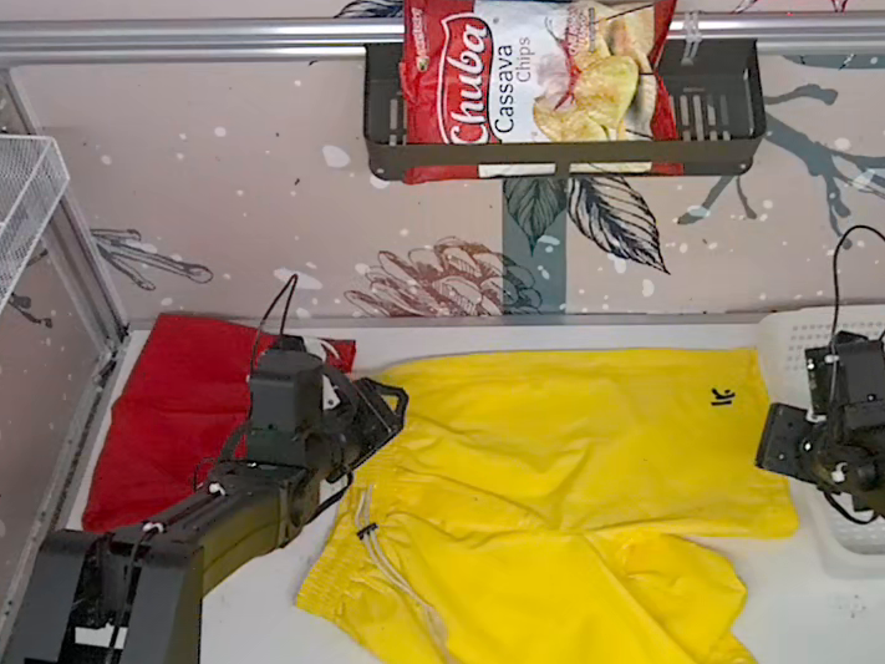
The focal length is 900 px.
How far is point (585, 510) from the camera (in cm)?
101.6
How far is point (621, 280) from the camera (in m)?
1.257
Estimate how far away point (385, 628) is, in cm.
90.8
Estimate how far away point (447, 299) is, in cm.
127.2
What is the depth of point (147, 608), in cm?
51.2
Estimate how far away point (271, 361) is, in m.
0.789
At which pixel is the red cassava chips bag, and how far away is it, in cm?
(478, 72), 90.7 cm
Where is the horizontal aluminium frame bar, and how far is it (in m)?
(705, 36), 0.935 m
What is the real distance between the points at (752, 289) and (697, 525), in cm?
42.8
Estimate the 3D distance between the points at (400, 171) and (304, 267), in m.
0.335
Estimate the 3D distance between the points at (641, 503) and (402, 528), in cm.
27.2
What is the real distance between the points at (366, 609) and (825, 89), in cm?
78.2
